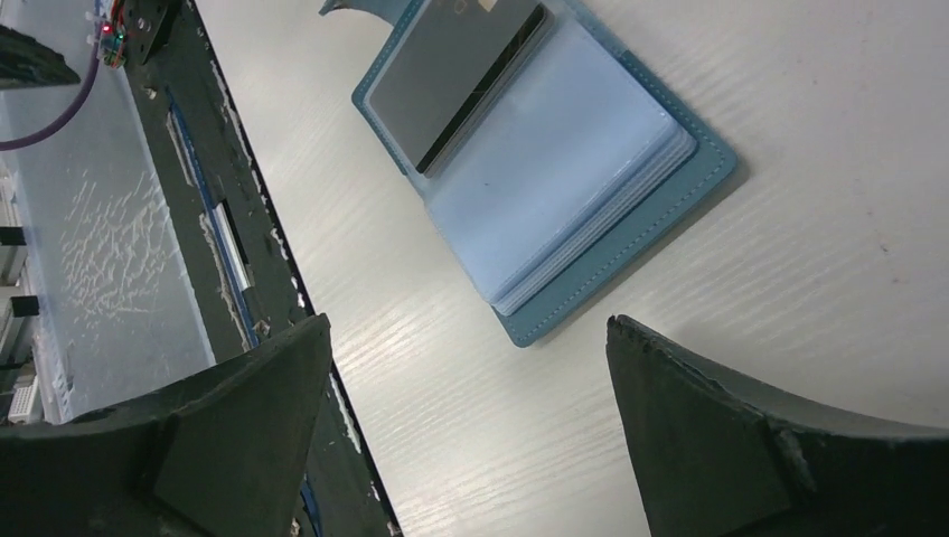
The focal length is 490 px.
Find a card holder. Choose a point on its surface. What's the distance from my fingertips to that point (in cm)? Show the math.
Where the fingertips would meet: at (466, 324), depth ≈ 15.0 cm
Card holder: at (588, 161), depth ≈ 16.9 cm
Ahead = object depth - fingertip depth = 16.9 - 15.0 = 1.9 cm
Right of the fingertips ≈ 4.2 cm
Down from the fingertips ≈ -5.5 cm
Distance = √(ahead² + right² + down²) = √(1.9² + 4.2² + (-5.5)²) = 7.2 cm
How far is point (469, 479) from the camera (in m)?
0.222
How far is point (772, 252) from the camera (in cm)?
14.8
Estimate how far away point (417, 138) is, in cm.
22.0
